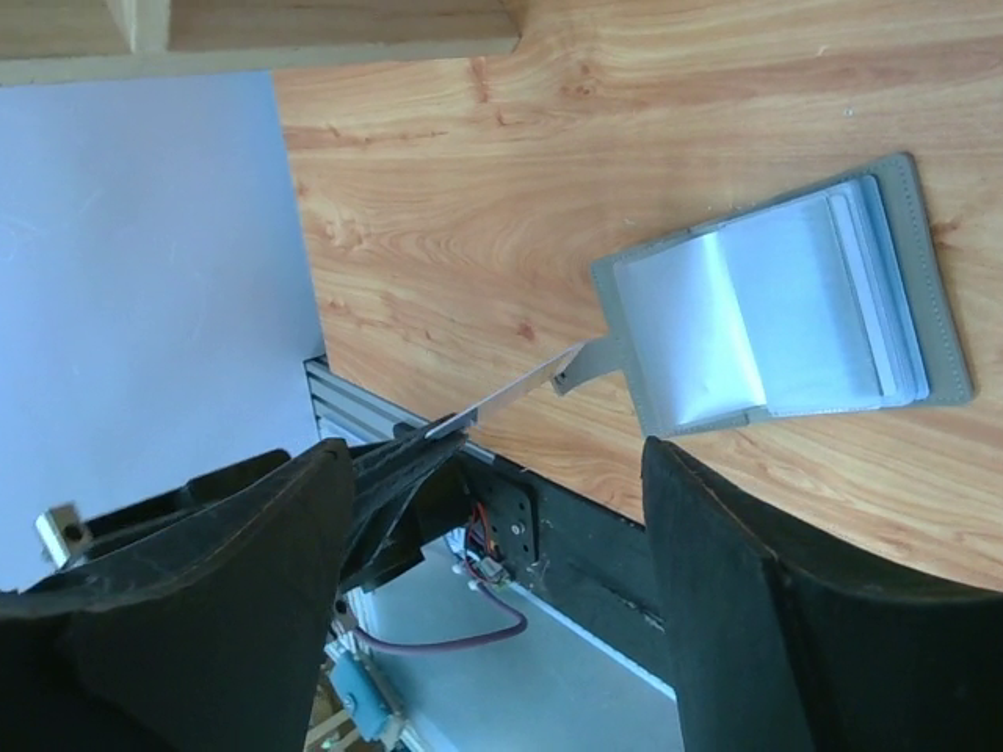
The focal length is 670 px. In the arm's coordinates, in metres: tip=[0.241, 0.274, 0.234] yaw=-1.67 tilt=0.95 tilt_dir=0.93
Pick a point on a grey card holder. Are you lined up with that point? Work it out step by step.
Grey card holder: at (607, 356)
Spot straight below the gripper: (882, 274)
Gap right in the picture ~ -0.121 m
Gap up in the picture ~ -0.070 m
Picture right, in the arm's axes = (cos(yaw), sin(yaw)) = (cos(-1.67), sin(-1.67)) = (-0.099, -0.995)
Picture up, in the arm's axes = (-sin(yaw), cos(yaw)) = (0.995, -0.099)
Move = gap right * picture right + gap up * picture up = -0.121 * (-0.099, -0.995) + (-0.070) * (0.995, -0.099) = (-0.058, 0.127) m
New position = tip + move = (0.241, 0.274) + (-0.058, 0.127) = (0.183, 0.401) m
Length of the move = sqrt((-0.058)**2 + 0.127**2) = 0.140 m
Lined up (within 0.02 m)? 0.140 >= 0.02, so no
